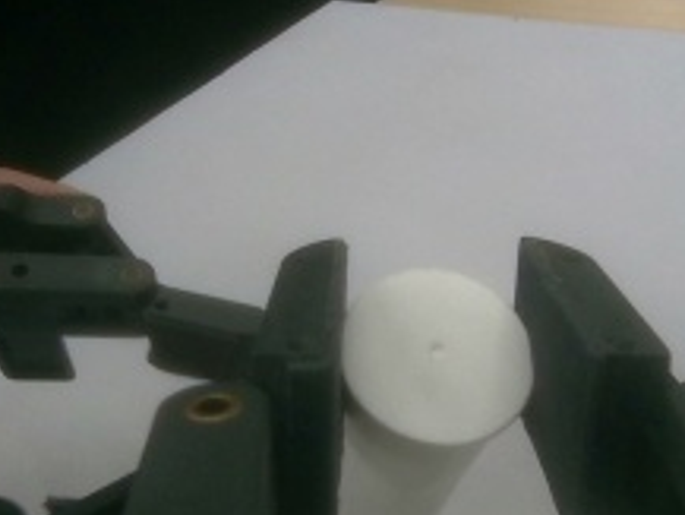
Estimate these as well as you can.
Operator: Depth-wise, the surface at (99,437) or the white tube located at (421,399): which comes first?
Robot: The white tube located at (421,399)
Operator: Depth-wise, the surface at (89,77) or the surface at (291,219): which comes first?
Robot: The surface at (291,219)
Operator: Depth-wise, the surface at (677,229) or the surface at (538,513): which comes first?
Robot: The surface at (538,513)
Operator: Depth-wise, the surface at (563,194) or the surface at (579,273): which comes first?
Robot: The surface at (579,273)
